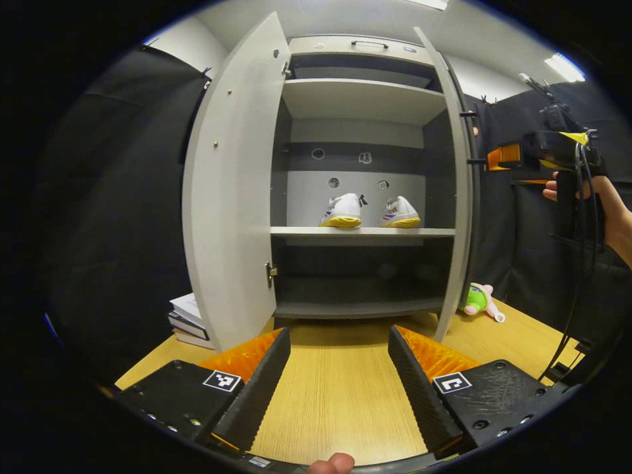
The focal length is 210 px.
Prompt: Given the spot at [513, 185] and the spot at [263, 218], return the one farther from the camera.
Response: The spot at [513, 185].

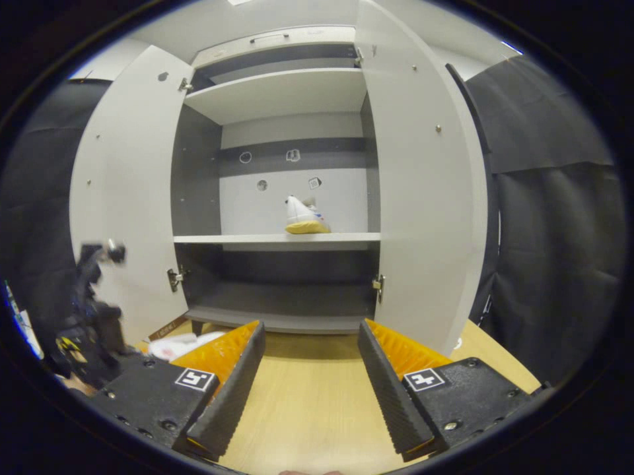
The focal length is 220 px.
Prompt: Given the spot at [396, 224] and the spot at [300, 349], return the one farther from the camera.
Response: The spot at [300, 349].

